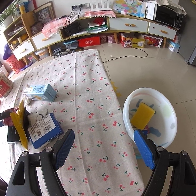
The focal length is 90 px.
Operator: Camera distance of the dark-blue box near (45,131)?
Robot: 18.1 cm
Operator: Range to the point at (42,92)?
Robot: 22.1 cm
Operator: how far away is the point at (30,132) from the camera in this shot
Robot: 17.5 cm
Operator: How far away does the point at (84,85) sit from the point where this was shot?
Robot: 27.6 cm
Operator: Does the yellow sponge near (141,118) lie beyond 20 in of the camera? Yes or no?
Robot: no
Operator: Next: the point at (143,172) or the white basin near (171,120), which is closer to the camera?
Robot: the white basin near (171,120)
